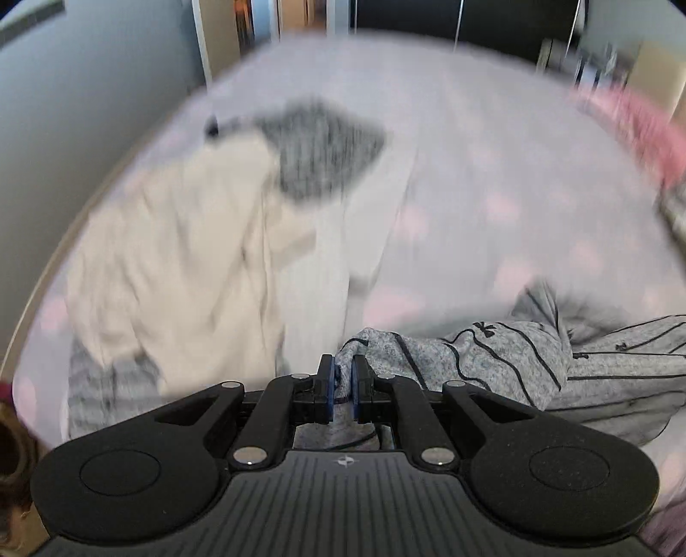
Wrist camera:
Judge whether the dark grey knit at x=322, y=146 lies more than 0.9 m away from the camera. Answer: no
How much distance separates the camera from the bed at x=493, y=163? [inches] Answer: 21.4 in
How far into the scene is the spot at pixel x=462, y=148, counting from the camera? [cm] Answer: 56.9 cm
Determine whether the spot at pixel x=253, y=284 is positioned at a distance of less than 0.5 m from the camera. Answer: yes
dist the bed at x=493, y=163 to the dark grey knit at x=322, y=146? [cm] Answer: 33.5 cm
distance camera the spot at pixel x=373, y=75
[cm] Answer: 79.9 cm
